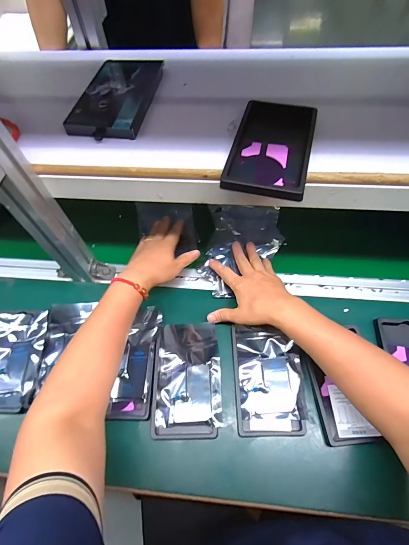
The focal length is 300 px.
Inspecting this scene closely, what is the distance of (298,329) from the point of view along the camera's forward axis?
393 mm

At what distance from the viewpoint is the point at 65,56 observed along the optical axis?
1.685ft

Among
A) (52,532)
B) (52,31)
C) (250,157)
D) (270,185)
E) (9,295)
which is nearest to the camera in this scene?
(52,532)

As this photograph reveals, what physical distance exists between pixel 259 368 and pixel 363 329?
17.9 cm

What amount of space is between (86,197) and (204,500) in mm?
428

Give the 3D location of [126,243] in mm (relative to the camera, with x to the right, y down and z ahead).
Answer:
(-171, -63, 647)

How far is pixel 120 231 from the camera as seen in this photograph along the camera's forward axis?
25.05 inches

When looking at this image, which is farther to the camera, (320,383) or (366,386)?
(320,383)

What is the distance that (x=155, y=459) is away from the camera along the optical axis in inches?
15.89

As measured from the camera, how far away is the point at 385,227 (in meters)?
0.57

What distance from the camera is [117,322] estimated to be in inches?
15.60

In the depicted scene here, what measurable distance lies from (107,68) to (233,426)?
56.4 centimetres

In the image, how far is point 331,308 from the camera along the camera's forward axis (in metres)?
0.50

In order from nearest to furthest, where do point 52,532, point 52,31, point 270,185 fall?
point 52,532, point 270,185, point 52,31

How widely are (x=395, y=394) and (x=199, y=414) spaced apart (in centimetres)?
24.6

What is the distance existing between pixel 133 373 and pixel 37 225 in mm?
254

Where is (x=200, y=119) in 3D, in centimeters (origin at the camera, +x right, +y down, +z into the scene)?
(-0.6, -21.5, 41.5)

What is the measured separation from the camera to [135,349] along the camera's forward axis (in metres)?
0.47

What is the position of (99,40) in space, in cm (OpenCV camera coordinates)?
(-18.8, -41.5, 53.0)

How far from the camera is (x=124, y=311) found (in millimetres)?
408

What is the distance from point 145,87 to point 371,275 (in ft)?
1.80

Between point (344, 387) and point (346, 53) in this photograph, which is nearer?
point (344, 387)

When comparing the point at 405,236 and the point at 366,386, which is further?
the point at 405,236
